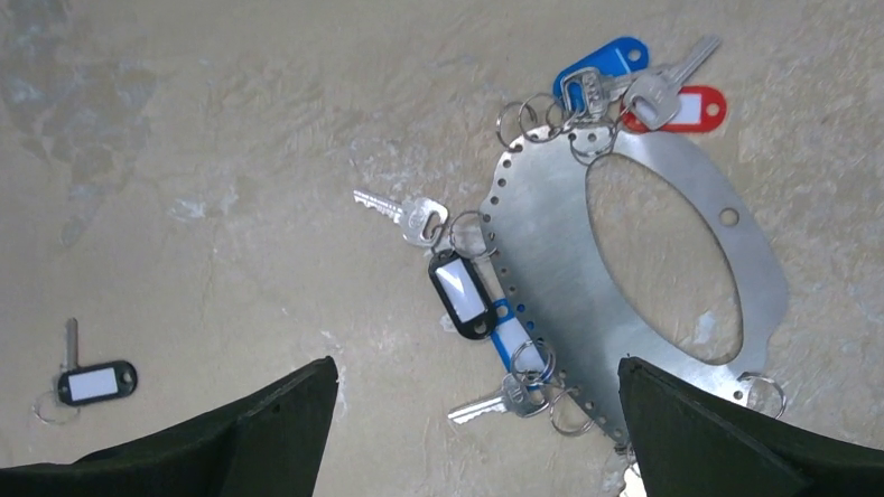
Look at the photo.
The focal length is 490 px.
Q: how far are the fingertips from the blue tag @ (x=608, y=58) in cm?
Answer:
around 17.0 cm
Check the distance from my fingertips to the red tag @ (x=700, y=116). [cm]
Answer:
around 16.9 cm
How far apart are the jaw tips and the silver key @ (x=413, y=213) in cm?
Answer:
around 12.6 cm
